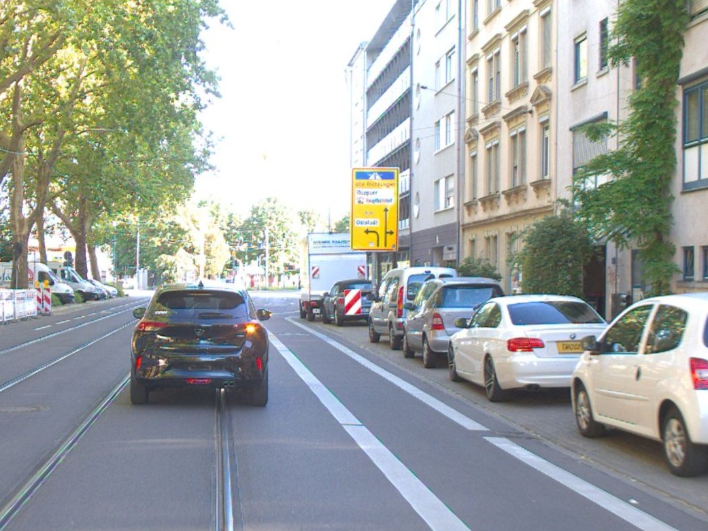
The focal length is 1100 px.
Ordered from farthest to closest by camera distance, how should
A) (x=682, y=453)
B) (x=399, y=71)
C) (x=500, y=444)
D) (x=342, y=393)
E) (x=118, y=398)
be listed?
1. (x=399, y=71)
2. (x=342, y=393)
3. (x=118, y=398)
4. (x=500, y=444)
5. (x=682, y=453)

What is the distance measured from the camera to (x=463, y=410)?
13.9m

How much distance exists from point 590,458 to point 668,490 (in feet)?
5.35

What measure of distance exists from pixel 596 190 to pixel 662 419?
1742cm

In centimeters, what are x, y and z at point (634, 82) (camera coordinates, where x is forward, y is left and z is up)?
(2905, -716, 446)

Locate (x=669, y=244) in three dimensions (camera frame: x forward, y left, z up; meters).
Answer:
(26.41, -7.30, 0.46)

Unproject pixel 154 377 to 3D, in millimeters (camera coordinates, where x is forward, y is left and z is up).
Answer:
(12539, 2308, -1233)

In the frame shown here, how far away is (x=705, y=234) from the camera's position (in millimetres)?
24850

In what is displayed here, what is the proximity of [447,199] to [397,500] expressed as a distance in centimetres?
4466

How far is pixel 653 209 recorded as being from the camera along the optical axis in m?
26.4

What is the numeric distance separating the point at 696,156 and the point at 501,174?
55.5 ft

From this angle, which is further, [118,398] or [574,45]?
[574,45]

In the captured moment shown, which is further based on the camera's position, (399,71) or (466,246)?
(399,71)

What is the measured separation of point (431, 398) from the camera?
1515 centimetres

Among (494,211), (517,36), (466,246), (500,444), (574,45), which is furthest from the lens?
(466,246)

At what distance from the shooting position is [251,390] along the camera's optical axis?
42.8 ft

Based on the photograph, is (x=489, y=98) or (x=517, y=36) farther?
(x=489, y=98)

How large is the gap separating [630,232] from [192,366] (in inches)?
648

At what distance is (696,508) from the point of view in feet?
26.9

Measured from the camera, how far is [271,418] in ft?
39.3

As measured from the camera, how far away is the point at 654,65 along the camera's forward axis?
2669 cm

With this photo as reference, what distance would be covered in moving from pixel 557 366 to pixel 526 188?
2484 cm

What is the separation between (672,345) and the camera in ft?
32.5
